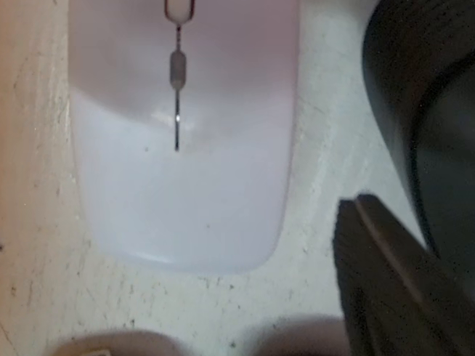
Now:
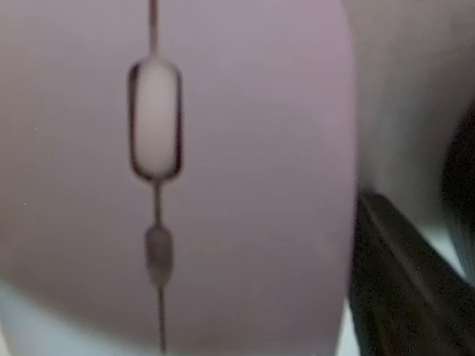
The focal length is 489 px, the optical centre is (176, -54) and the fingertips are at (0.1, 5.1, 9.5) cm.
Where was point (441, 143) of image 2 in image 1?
[359, 38]
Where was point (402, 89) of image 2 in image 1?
[339, 4]
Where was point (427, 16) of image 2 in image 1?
out of view
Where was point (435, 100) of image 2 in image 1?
[358, 12]
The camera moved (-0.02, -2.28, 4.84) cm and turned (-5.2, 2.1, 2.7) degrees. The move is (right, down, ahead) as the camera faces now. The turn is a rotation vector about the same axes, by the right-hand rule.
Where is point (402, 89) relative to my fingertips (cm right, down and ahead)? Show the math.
Match in image 1: (339, 4)
Lens distortion: small
With the camera's turn undone = (339, 4) rotated by (5.2, -2.1, -2.7) degrees = (320, -48)
Disparity in y = -48 − 89 = -137 px
Pixels from centre = -48 − (-54) = 6 px
Depth = (focal length × move down − pixels from centre × move ahead) ÷ disparity = (489 × (-2.28) − 6 × 4.84) ÷ (-137) = (-1114.92 − 29.04) ÷ (-137) = -1143.96 ÷ (-137) = 8.4 cm
Right of the camera = (x − centre x) × depth ÷ focal length = (402 − 176) × 8.4 ÷ 489 = 3.9 cm
Down from the camera = (y − centre y) × depth ÷ focal length = (89 − (-54)) × 8.4 ÷ 489 = 2.5 cm
Offset = (right, down, depth) − fingertips = (3.9, 2.5, 8.4) − (0.1, 5.1, 9.5) = (3.8, -2.6, -1.1) cm
Is that point where the fingertips would close? no
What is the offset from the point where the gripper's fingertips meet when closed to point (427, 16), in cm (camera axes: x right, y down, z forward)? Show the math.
Match in image 1: out of view, so can't triangulate
Estimated depth ≈ 8.3 cm
Right of the camera = (x − centre x) × depth ÷ focal length = (427 − 176) × 8.3 ÷ 489 = 4.3 cm
Down from the camera = (y − centre y) × depth ÷ focal length = (16 − (-54)) × 8.3 ÷ 489 = 1.2 cm
Offset = (right, down, depth) − fingertips = (4.3, 1.2, 8.3) − (0.1, 5.1, 9.5) = (4.2, -3.9, -1.2) cm
Is that point where the fingertips would close? no
